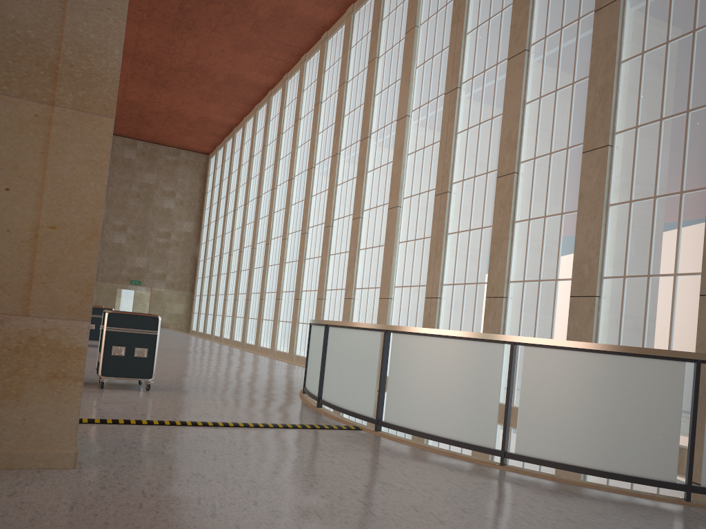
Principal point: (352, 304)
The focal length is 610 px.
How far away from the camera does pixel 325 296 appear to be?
28.9 meters

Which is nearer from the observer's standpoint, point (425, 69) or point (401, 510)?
point (401, 510)

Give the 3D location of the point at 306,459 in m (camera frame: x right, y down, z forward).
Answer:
(-0.57, 1.90, 7.48)

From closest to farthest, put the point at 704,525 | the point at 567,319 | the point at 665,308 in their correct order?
1. the point at 704,525
2. the point at 665,308
3. the point at 567,319

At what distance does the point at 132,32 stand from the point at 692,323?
34.1 meters

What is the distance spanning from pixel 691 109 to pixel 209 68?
33.0m

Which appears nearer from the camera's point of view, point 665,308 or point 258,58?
point 665,308

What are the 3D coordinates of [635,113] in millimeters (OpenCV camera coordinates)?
(6308, -4275, 13632)

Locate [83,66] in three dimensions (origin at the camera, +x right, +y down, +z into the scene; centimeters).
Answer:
(-267, -236, 604)

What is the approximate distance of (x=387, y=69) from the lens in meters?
25.6

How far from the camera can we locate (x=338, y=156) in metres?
29.2

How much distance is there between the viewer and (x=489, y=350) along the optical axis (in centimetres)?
849

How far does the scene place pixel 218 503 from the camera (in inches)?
211

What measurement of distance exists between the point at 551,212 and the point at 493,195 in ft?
8.62

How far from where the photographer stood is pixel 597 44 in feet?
48.2

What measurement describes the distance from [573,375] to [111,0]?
6.79 meters

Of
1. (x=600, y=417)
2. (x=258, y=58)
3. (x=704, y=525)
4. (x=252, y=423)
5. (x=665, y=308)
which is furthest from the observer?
(x=258, y=58)

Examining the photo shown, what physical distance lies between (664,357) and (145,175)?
56.9 m

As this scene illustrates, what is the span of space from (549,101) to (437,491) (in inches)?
510

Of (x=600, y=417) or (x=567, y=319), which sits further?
(x=567, y=319)

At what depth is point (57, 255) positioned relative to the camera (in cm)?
595

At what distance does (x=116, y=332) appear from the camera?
11937 millimetres

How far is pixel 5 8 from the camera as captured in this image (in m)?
5.79
